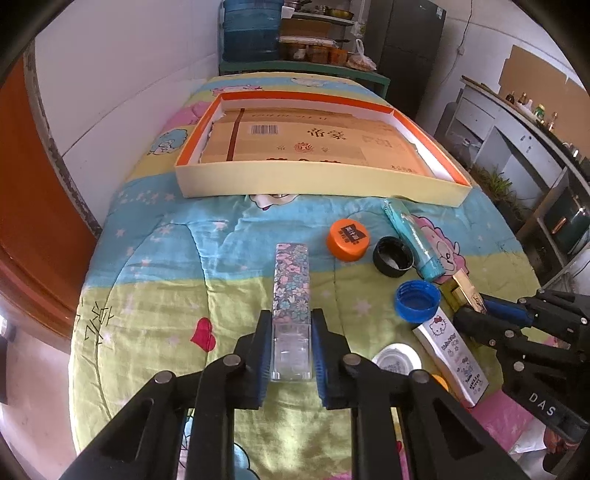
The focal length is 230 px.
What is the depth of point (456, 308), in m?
0.131
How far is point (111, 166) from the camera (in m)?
0.169
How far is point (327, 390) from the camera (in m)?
0.067
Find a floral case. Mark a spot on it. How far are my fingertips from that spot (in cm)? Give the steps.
Where the fingertips would meet: pixel (291, 316), depth ≈ 13.1 cm
Floral case: pixel (291, 284), depth ≈ 12.2 cm
Forward = object depth − fingertip depth = 12.2 − 13.1 = -0.9 cm
Right of the fingertips ≈ 0.0 cm
Down from the fingertips ≈ -2.0 cm
Distance = √(forward² + right² + down²) = √((-0.9)² + 0.0² + (-2.0)²) = 2.2 cm
